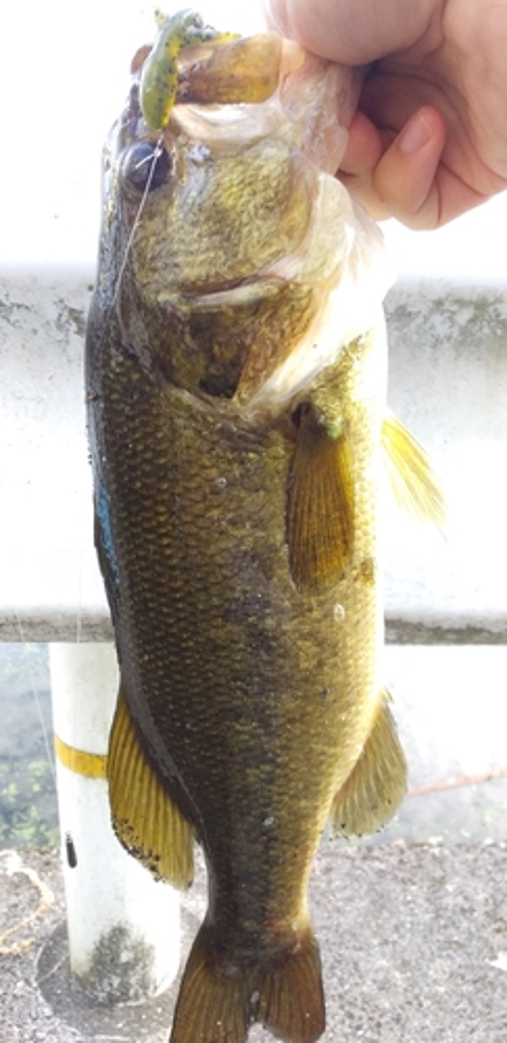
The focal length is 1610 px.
[request] Find the depth of the fishing lure. I need it in mm. Leave out the unit.
[reply] 601
[request] Could you tell me how far apart the fishing lure near (167, 63) and the spot at (355, 278) really are? I need it in mm. Leave out the unit.
[reply] 114
[request] how about the spot at (53, 457), is it farther than 400 millimeters from the camera
Write 1 for yes and 0 for no.
[reply] 1
[request] Distance, the spot at (170, 818) to the spot at (174, 199)? I need it in mm. Leave out the unit.
[reply] 274
[request] Depth estimate for the spot at (174, 199), please. I need it in mm. Leave out the unit.
[reply] 650
[request] Estimate the camera's range to the spot at (355, 278). I need it in mm. Leave out the unit.
[reply] 650
